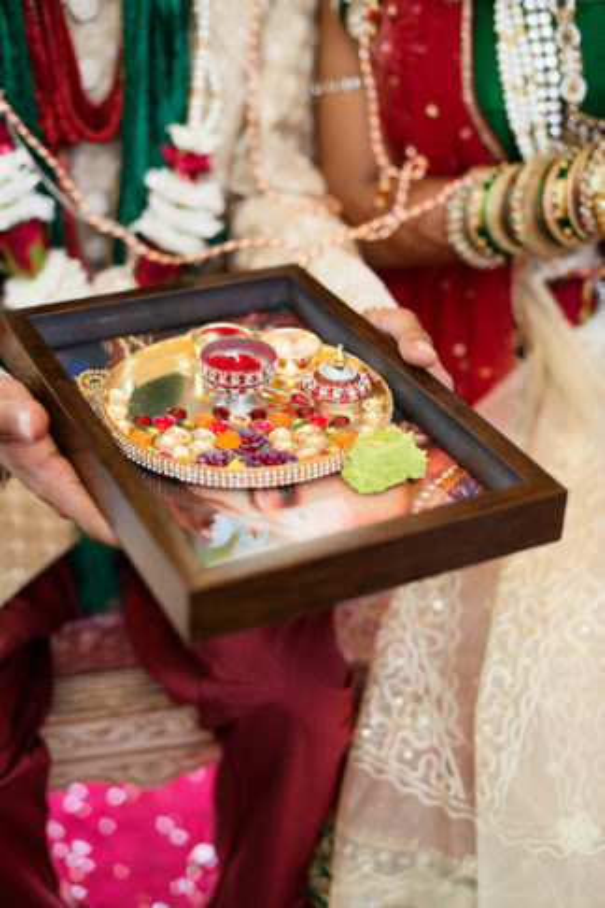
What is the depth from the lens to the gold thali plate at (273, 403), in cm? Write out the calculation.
Edge pixels: (83, 396), (391, 396)
True size across the line of sight ≈ 24.8 cm
Size in pixels = 391 - 83 = 308 px
Focal length ≈ 1030 px
Depth = focal length · true size / size in pixels = 1030 · 24.8 / 308 = 82.9 cm
